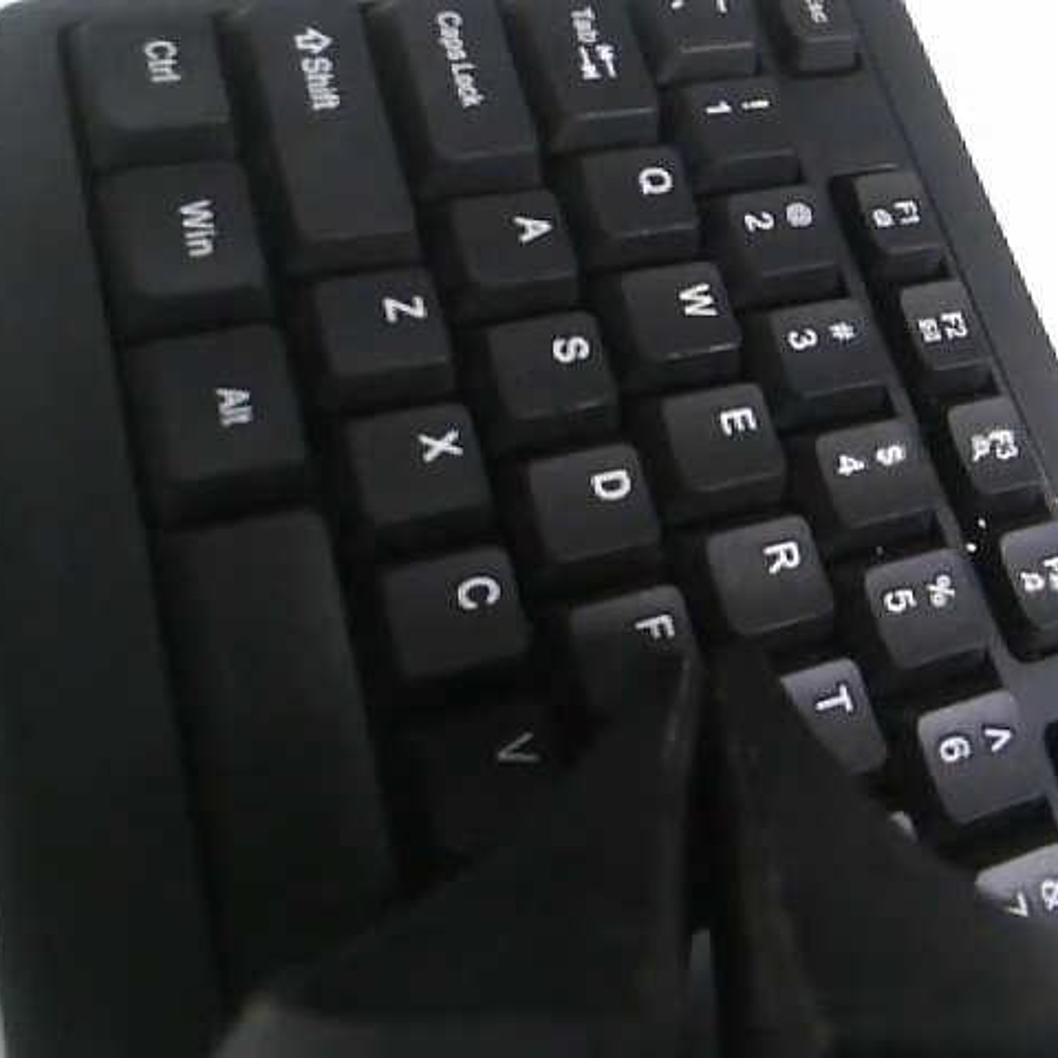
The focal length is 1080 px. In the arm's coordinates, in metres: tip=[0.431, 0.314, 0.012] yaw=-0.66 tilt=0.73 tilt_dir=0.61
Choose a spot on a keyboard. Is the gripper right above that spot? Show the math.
Keyboard: at (450, 347)
Going straight down, the gripper lands at: (689, 794)
Offset right in the image ≈ -0.032 m
Offset up in the image ≈ 0.054 m
Image right, in the arm's axes = (cos(yaw), sin(yaw)) = (cos(-0.66), sin(-0.66)) = (0.790, -0.613)
Image up, in the arm's axes = (-sin(yaw), cos(yaw)) = (0.613, 0.790)
Move = offset right × image right + offset up × image up = -0.032 × (0.790, -0.613) + 0.054 × (0.613, 0.790) = (0.008, 0.062) m
Target = tip + move = (0.431, 0.314) + (0.008, 0.062) = (0.439, 0.376) m
Length of the move = √(0.008² + 0.062²) = 0.063 m
Lined up (within 0.02 m)? 0.063 ≥ 0.02, so no
